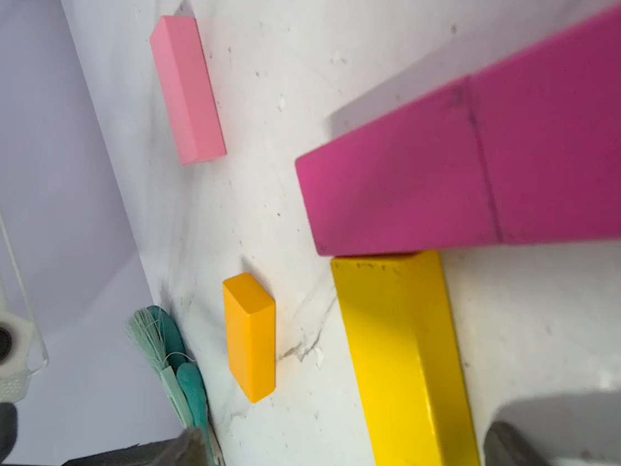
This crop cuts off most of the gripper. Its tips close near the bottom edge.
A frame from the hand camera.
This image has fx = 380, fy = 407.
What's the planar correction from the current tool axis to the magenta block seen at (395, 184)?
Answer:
Right 1.1 centimetres, then up 5.9 centimetres.
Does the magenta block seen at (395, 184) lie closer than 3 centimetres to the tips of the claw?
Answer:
No.
